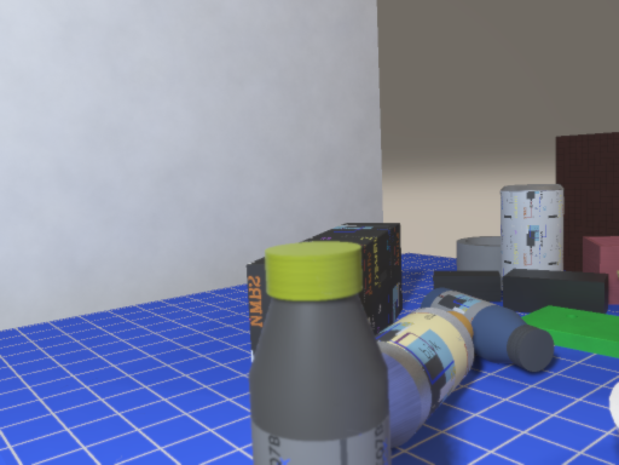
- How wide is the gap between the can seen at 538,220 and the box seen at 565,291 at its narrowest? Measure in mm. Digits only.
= 12
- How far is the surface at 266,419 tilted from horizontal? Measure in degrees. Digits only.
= 90
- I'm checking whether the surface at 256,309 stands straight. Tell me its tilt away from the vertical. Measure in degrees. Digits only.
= 0
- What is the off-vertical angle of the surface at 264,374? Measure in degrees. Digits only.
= 20
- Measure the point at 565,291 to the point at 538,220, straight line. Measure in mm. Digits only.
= 93
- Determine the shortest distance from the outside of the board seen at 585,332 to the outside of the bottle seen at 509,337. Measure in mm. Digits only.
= 28
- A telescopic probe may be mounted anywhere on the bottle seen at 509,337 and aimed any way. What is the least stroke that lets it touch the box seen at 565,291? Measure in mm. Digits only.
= 86
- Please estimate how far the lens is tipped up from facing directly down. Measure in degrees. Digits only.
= 83
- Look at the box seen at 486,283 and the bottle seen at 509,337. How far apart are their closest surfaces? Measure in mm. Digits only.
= 111
